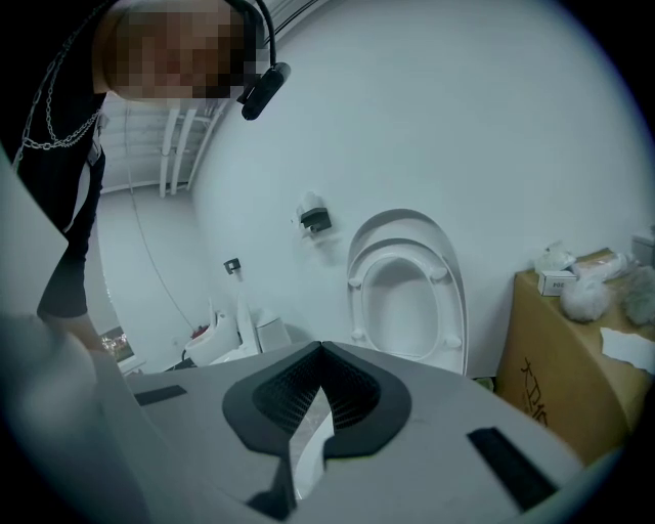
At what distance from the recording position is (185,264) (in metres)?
1.751

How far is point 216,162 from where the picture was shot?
4.017 feet

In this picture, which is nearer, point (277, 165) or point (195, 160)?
point (277, 165)

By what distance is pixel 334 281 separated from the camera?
80.7 centimetres

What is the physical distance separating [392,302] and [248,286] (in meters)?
1.325

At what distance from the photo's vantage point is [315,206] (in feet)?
2.271

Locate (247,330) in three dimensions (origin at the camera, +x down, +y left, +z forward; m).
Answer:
(0.412, 0.479, 0.839)

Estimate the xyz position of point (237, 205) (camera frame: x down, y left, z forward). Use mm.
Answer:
(-468, 728, 1141)

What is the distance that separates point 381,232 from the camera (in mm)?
468

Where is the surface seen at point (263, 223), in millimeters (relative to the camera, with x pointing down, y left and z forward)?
(-263, 431, 1007)

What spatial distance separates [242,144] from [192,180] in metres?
1.523

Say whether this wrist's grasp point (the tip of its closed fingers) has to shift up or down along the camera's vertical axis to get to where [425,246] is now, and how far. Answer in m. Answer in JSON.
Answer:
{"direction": "up", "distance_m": 0.091}

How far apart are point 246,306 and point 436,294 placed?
0.888m

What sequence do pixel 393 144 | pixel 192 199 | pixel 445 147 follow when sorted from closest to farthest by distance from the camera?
pixel 445 147 → pixel 393 144 → pixel 192 199

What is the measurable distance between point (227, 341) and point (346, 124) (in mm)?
1978

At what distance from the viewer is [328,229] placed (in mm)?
742

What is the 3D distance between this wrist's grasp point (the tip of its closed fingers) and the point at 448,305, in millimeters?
365

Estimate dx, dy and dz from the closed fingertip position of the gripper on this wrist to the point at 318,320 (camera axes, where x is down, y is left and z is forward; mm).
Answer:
(323, 42, 851)

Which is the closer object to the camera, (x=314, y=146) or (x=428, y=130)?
(x=428, y=130)

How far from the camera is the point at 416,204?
502 millimetres

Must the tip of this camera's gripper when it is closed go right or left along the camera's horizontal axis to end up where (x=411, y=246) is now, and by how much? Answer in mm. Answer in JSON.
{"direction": "right", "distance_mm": 219}

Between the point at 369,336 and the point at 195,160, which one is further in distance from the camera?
the point at 195,160

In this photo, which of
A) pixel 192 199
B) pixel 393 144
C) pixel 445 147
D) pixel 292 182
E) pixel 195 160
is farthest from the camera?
pixel 192 199

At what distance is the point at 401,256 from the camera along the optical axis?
37.1 centimetres

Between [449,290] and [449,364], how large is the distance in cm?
21.8

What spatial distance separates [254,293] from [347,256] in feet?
3.378

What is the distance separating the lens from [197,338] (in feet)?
3.960
